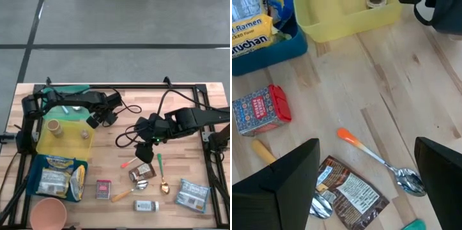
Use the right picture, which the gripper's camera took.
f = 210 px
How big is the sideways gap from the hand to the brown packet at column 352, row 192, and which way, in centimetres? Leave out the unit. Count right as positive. -1.1
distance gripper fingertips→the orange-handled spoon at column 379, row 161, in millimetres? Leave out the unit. 247
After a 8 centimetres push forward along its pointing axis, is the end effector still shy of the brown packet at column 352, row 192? Yes.
